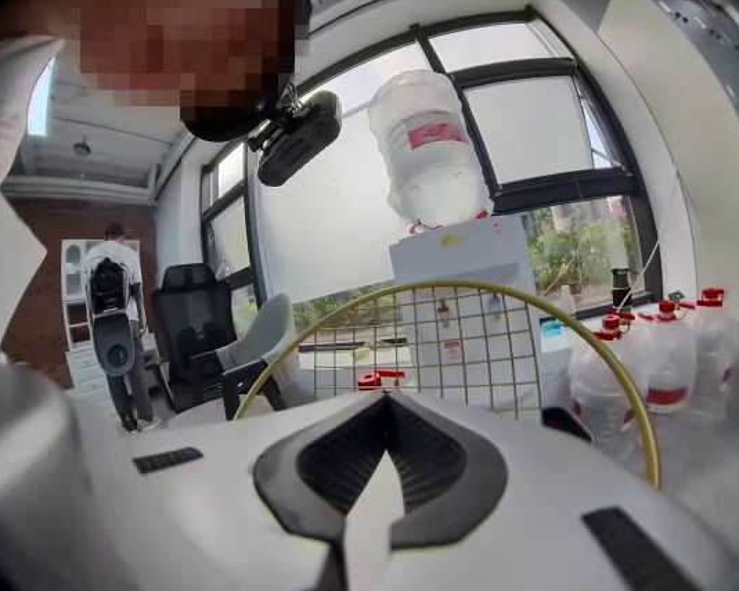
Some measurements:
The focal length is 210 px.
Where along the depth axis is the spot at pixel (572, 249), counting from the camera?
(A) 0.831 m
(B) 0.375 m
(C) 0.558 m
A
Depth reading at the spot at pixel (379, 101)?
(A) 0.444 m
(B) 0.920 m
A
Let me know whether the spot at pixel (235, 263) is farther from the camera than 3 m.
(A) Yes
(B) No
B
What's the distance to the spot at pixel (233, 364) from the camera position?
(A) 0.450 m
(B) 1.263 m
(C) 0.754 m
C
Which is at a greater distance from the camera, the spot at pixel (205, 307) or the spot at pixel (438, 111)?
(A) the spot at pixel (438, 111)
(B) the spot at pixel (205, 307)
B
